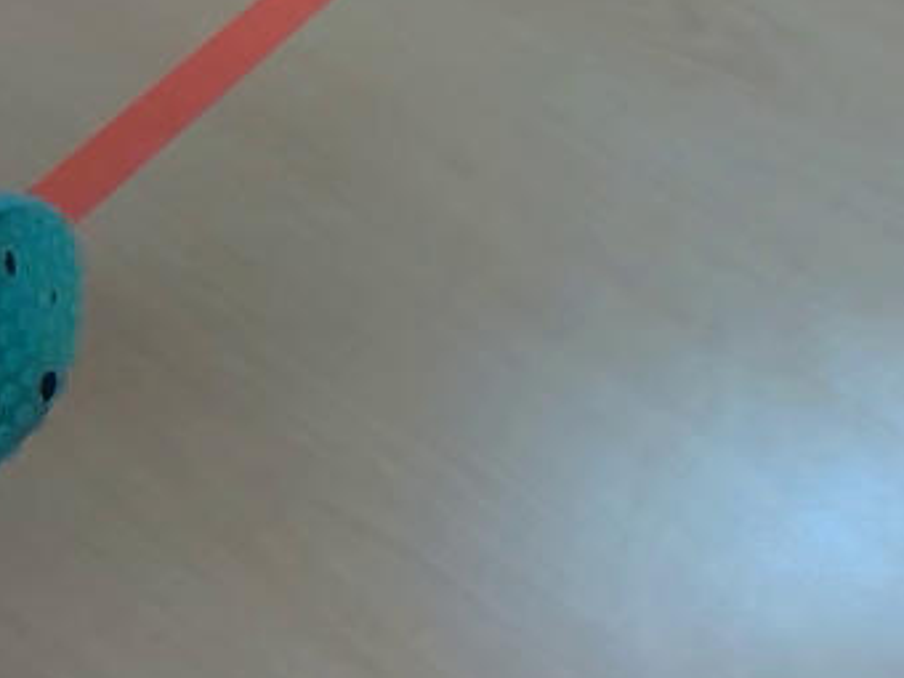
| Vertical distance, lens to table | 30 cm |
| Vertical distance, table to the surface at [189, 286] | 0 cm |
